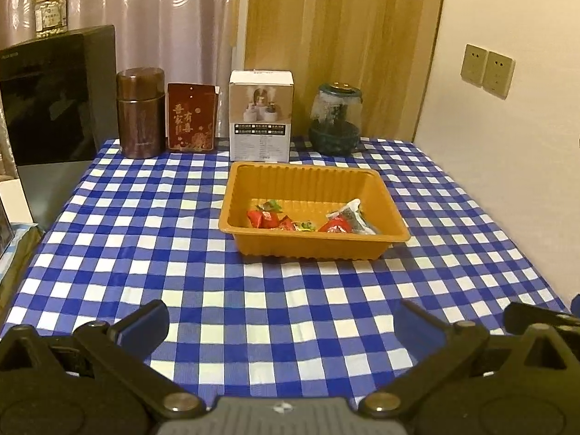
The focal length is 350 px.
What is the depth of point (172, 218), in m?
0.561
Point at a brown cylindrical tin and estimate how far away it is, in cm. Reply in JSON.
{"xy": [141, 86], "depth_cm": 64.8}
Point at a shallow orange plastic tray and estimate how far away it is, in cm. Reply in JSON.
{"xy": [307, 193], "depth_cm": 63.5}
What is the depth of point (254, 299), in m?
0.440
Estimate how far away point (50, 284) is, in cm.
40.0
